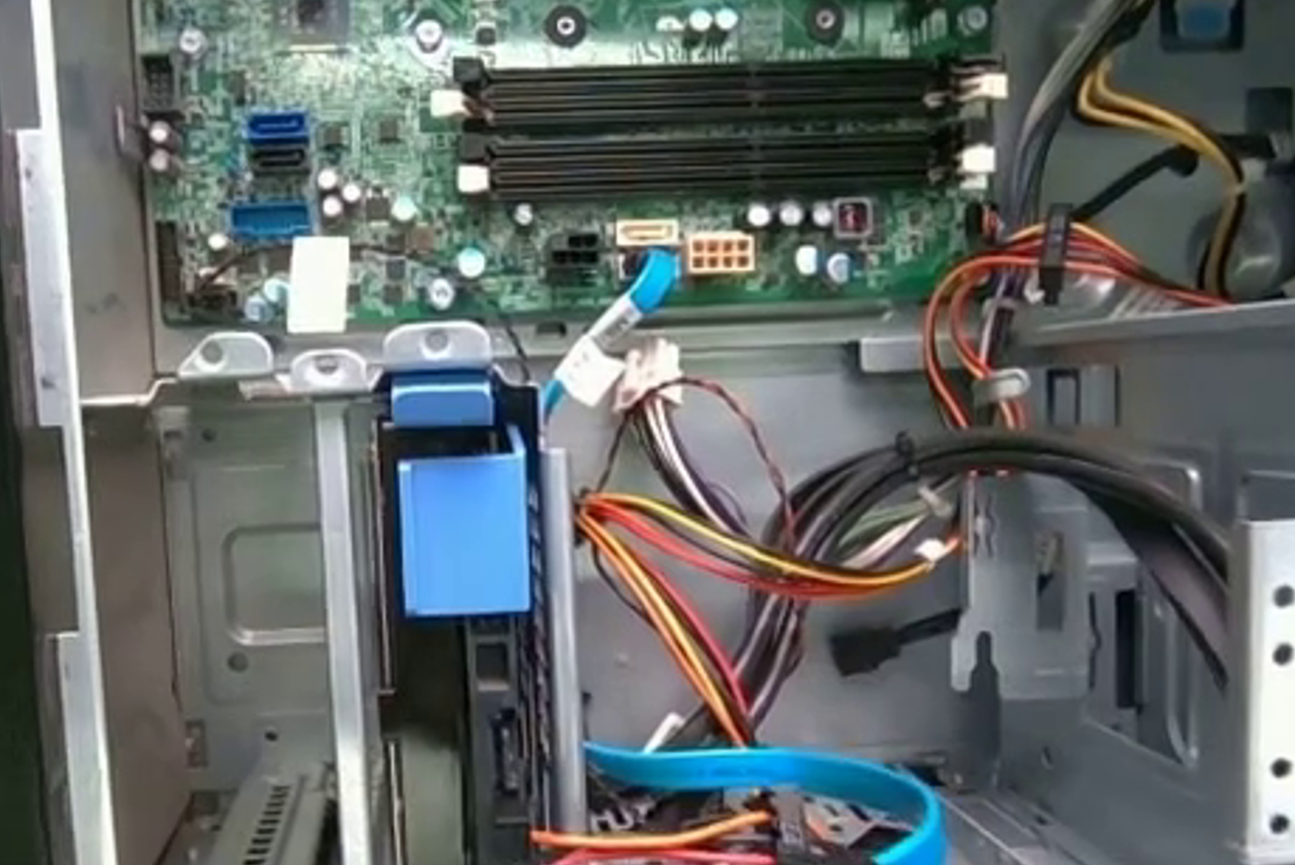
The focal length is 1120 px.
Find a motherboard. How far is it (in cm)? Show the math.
Position in the image: (499, 46)
Opposite edges: (139, 60), (986, 60)
Apparent size = 986 - 139 = 847 px
Physical size ≈ 23.6 cm
Distance from the camera = focal length · physical size / apparent size = 1120 · 23.6 / 847 = 31.2 cm
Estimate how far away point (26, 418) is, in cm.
16.8
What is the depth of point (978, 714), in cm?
35.3
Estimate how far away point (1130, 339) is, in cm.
26.8
